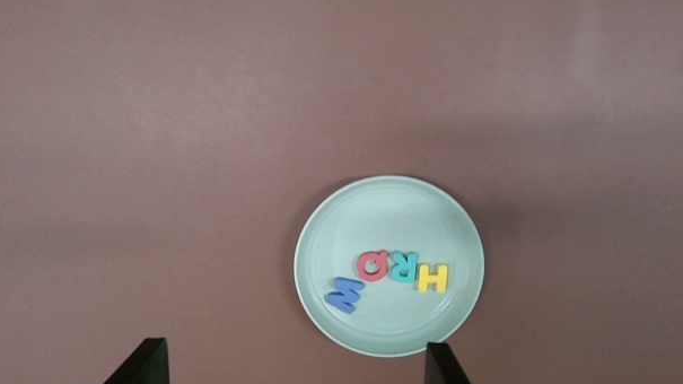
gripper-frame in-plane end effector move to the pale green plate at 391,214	right 8.1 cm and up 1.9 cm
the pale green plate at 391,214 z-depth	47.5 cm
